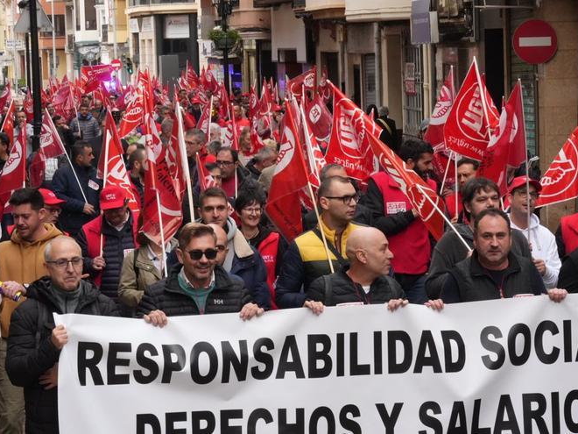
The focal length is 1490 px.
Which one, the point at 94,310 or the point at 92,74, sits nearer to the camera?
the point at 94,310

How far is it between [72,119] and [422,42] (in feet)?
30.9

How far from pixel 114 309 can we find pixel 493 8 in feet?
48.5

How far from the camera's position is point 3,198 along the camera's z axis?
505 inches

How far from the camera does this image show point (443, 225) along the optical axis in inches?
397

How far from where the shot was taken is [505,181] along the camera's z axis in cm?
1061

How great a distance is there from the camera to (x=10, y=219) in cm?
1369

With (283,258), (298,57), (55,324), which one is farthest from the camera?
(298,57)

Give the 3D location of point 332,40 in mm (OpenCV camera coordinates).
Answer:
(1141, -4634, 39268)

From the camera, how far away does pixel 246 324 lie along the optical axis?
272 inches

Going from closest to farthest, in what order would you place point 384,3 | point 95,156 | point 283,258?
point 283,258 → point 95,156 → point 384,3

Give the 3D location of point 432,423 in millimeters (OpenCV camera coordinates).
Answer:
(662, 956, 6908)

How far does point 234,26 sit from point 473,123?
128 feet

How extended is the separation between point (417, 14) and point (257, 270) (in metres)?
16.6

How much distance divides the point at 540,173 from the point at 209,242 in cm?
1183

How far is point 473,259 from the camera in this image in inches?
291

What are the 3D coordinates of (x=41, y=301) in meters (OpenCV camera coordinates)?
(-1.17, 0.40, 7.02)

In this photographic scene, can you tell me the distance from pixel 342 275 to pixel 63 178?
6792 millimetres

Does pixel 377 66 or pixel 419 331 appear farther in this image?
pixel 377 66

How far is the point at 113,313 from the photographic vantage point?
7.17m

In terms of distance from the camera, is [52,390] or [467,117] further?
[467,117]

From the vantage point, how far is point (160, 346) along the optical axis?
6821 millimetres

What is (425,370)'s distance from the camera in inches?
274
